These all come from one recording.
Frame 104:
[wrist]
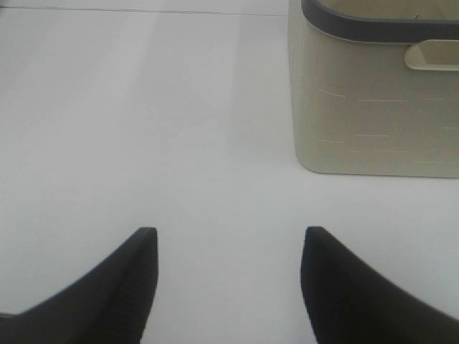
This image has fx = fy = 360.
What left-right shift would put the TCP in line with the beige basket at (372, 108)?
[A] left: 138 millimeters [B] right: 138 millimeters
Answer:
[B] right: 138 millimeters
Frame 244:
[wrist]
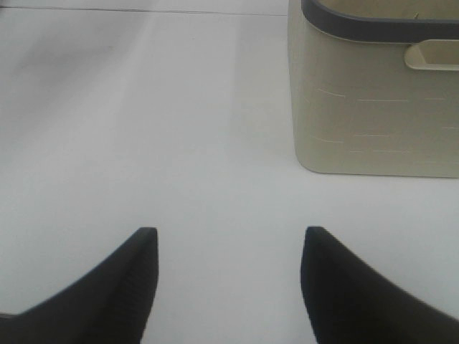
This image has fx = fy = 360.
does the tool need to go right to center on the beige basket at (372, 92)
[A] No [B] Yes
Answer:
[B] Yes
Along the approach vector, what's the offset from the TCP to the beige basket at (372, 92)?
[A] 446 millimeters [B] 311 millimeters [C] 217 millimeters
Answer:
[C] 217 millimeters
